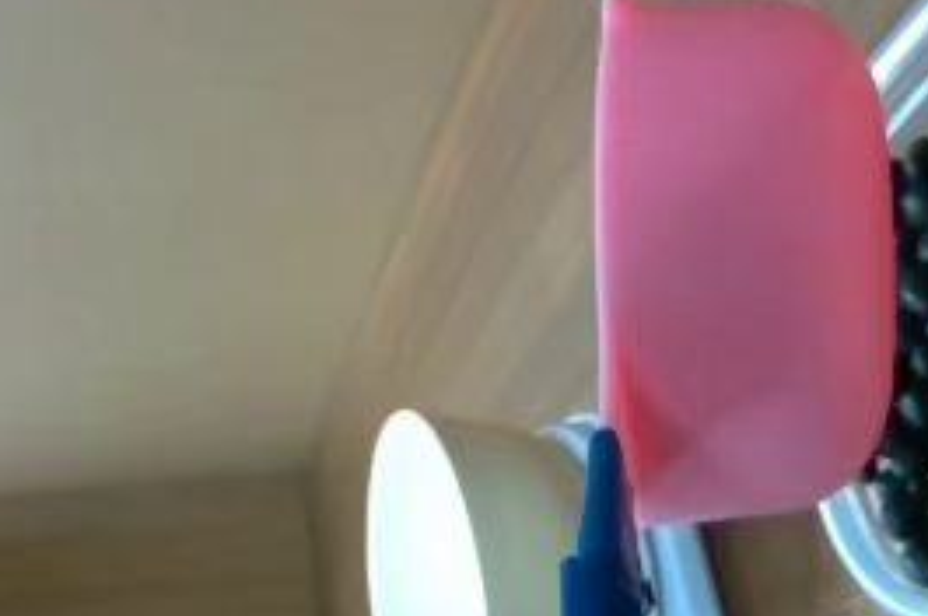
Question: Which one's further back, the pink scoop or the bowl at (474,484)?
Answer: the bowl

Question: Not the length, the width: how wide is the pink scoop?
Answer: ~3.5 cm

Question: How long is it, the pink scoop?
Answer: ~6.1 cm

